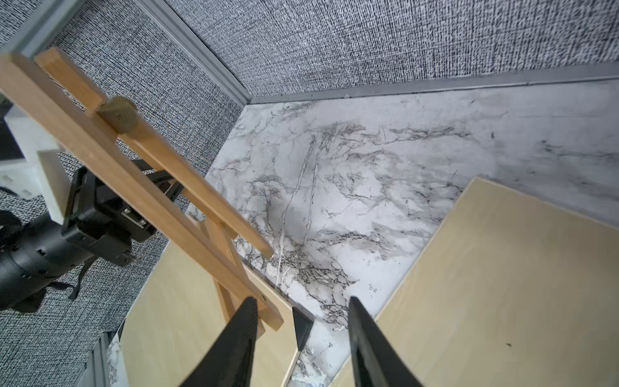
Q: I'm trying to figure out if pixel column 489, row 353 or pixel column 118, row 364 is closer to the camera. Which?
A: pixel column 489, row 353
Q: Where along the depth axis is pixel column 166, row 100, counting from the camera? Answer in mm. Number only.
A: 547
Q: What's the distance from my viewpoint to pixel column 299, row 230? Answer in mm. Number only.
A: 358
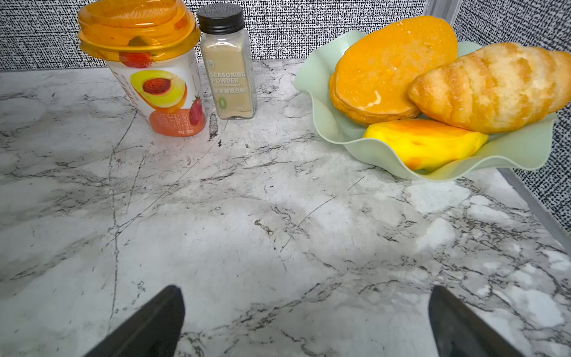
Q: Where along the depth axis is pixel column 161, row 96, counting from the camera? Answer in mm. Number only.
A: 248
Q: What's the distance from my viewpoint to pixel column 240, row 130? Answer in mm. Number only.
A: 297
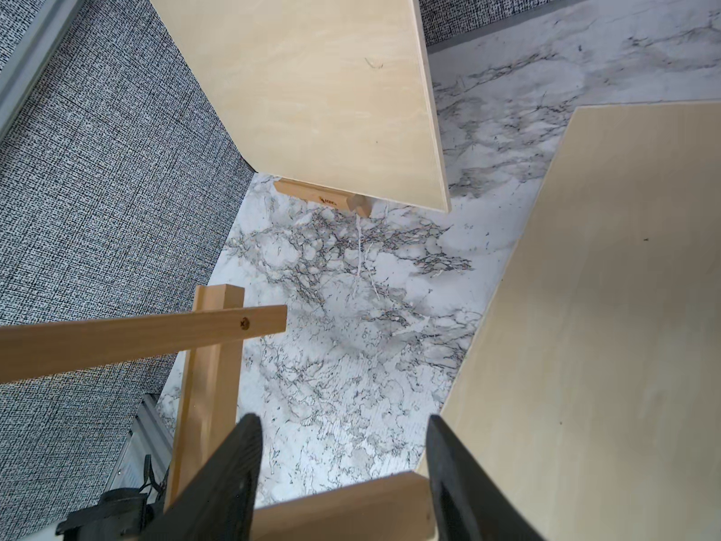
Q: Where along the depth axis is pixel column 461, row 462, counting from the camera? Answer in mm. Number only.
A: 76
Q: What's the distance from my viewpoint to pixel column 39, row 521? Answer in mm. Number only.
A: 570
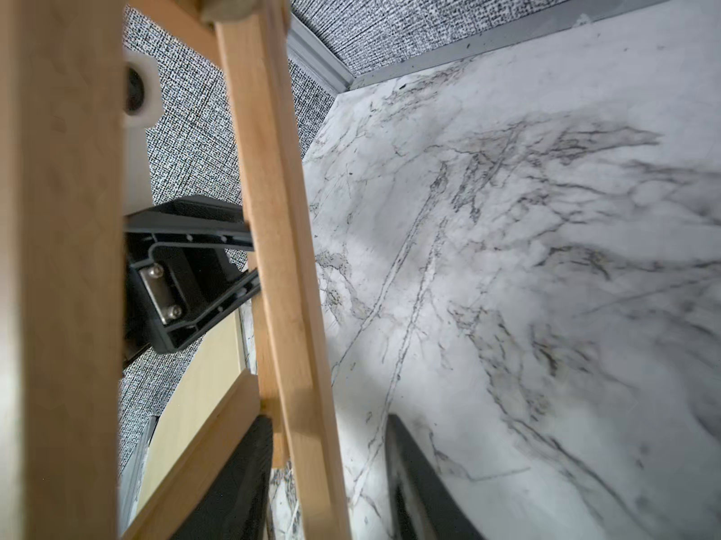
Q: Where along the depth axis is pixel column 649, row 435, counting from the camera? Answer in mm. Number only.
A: 100
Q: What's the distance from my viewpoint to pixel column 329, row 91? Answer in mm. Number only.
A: 477
